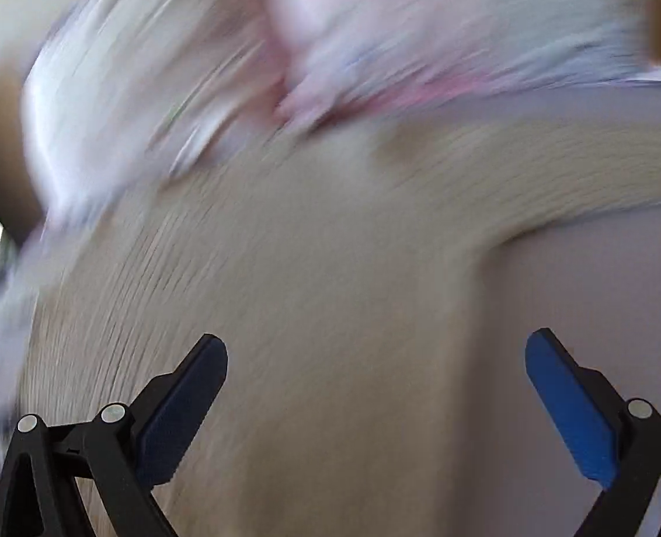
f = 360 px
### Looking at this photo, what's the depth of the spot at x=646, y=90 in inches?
10 in

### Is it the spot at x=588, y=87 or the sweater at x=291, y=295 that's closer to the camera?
The sweater at x=291, y=295

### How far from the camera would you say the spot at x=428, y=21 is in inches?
11 in

